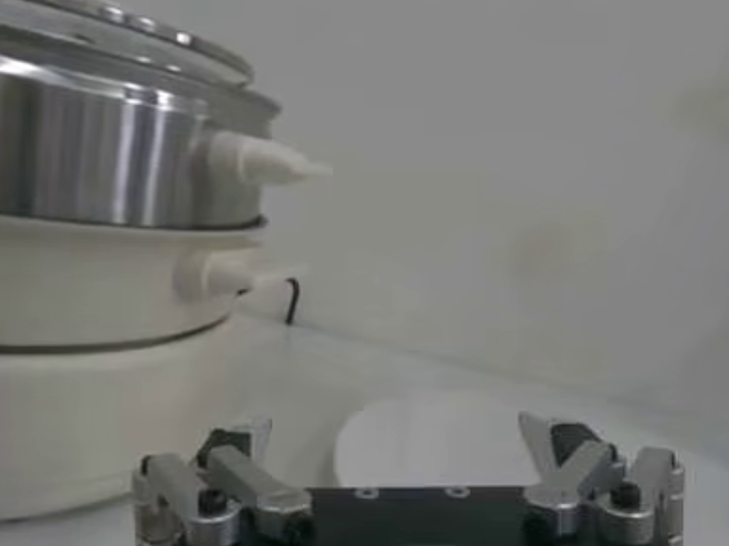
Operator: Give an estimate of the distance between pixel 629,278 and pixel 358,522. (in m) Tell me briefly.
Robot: Around 0.591 m, point to point.
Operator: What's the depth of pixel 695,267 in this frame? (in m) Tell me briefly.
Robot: Somewhere near 0.656 m.
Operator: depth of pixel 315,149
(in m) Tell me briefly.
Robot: Somewhere near 0.703 m.
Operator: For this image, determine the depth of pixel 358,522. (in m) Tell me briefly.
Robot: Maybe 0.151 m.
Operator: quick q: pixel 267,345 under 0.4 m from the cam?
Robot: No.
